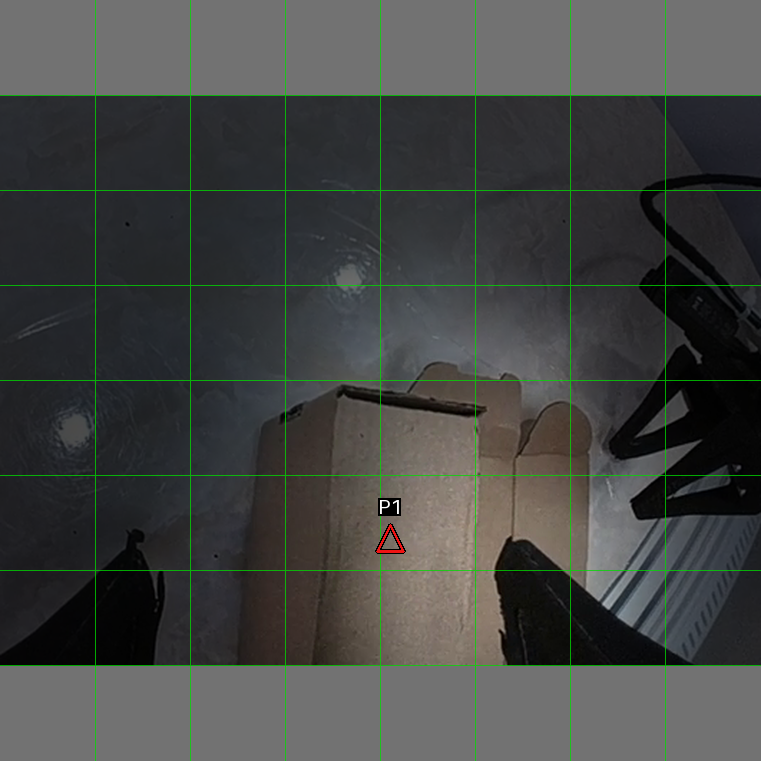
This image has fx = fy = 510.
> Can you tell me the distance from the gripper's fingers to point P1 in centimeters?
4 cm.
